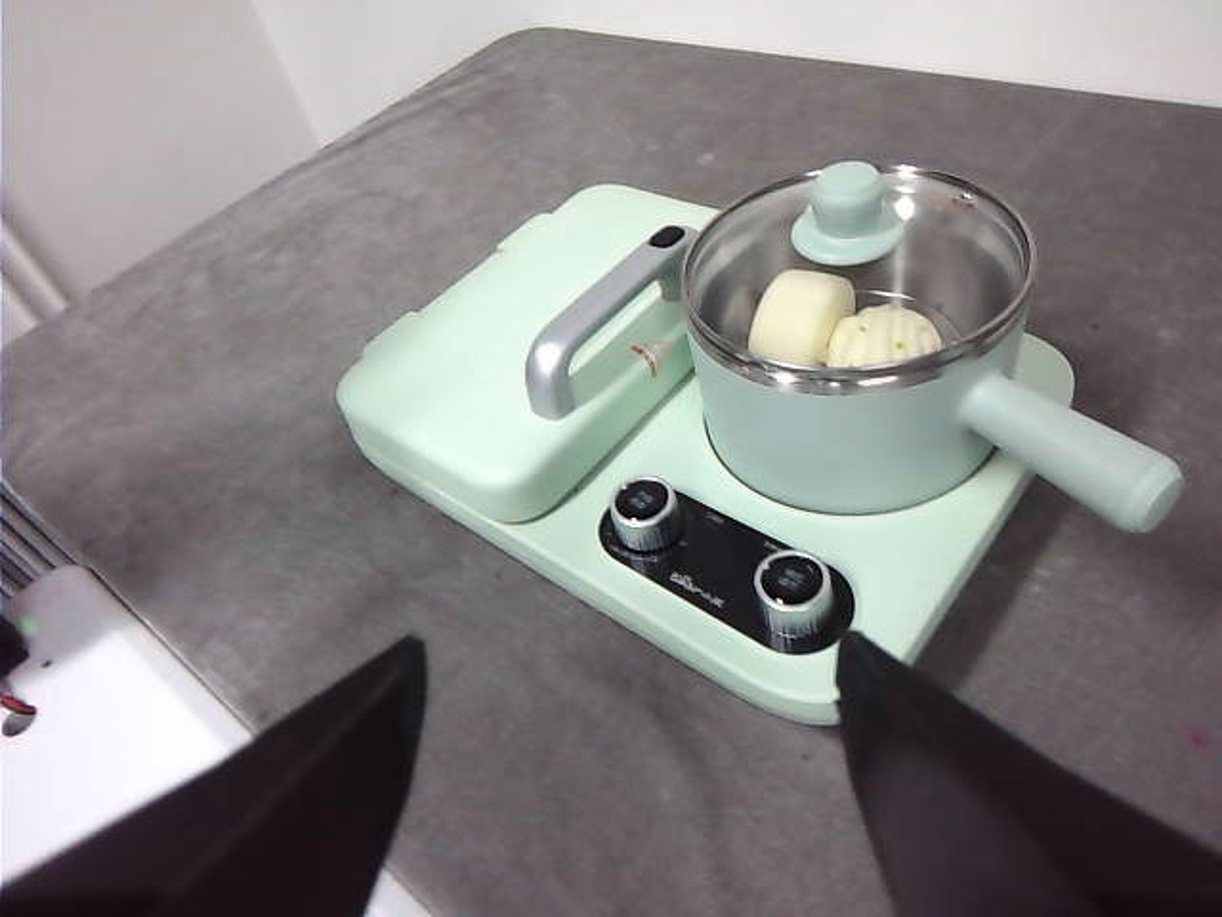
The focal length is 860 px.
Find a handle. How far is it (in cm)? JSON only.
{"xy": [655, 258], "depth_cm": 46.9}
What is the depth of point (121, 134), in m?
1.369
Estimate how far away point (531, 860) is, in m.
0.385
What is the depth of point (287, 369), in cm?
68.1
